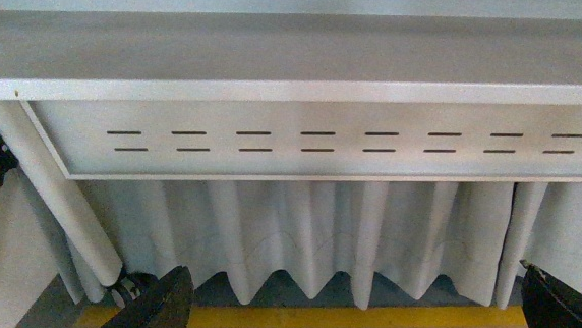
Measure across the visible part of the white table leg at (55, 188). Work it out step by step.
True span ≈ 4.2 cm
Edge pixels: (41, 198), (67, 180)
Span in the image = √((67 − 41)² + (198 − 180)²) = 32 px
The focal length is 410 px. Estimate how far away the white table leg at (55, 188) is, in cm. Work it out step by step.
Depth = focal length × true span ÷ span in the image = 410 × 4.2 ÷ 32 = 53.8 cm
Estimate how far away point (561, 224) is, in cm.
72.3
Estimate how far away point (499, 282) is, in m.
0.769
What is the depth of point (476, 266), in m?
0.745
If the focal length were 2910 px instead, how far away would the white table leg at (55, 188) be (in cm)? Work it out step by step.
Depth = focal length × true span ÷ span in the image = 2910 × 4.2 ÷ 32 = 381.9 cm
